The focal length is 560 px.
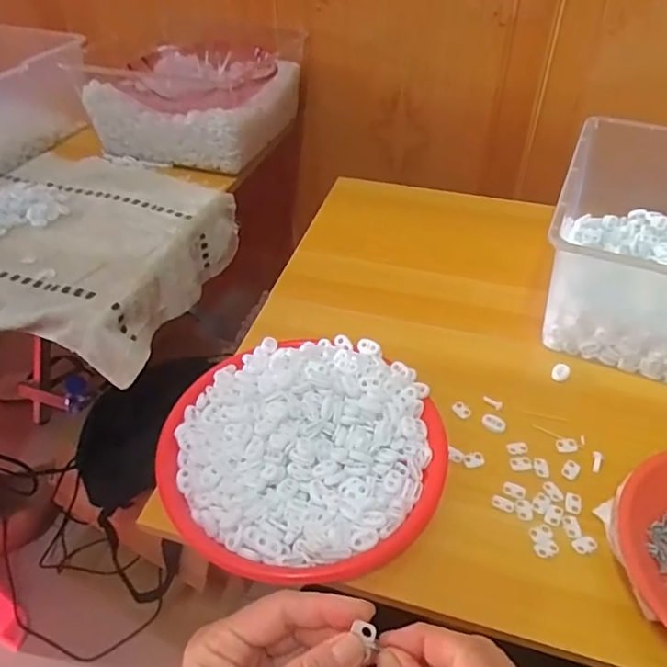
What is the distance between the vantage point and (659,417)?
58.4cm

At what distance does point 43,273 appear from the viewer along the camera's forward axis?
0.66m

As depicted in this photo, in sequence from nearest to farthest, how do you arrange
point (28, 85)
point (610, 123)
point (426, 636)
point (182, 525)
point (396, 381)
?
point (426, 636), point (182, 525), point (396, 381), point (610, 123), point (28, 85)

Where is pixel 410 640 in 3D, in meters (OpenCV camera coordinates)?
(0.036, 0.145, 0.266)

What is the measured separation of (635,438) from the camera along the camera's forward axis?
23.35 inches

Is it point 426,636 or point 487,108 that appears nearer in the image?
point 426,636

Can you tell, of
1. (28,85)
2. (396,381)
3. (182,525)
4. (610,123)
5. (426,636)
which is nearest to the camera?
(426,636)

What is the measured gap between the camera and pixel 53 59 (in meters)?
0.80

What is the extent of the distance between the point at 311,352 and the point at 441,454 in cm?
15.1

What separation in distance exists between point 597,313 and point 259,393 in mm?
334

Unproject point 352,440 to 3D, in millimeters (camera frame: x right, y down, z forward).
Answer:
(16, 93, 488)

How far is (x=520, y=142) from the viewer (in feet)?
3.00

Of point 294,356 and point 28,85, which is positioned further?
point 28,85

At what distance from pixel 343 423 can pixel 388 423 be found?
4.0 cm

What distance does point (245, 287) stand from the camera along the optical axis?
114.6cm

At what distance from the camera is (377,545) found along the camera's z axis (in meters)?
0.42

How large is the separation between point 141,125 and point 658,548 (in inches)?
31.23

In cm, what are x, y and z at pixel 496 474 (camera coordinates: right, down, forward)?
(14.1, 12.2, 48.6)

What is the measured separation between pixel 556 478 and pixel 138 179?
0.68m

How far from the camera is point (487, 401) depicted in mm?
545

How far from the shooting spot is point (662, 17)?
0.76 m

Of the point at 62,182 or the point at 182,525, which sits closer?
the point at 182,525

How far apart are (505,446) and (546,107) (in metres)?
0.60
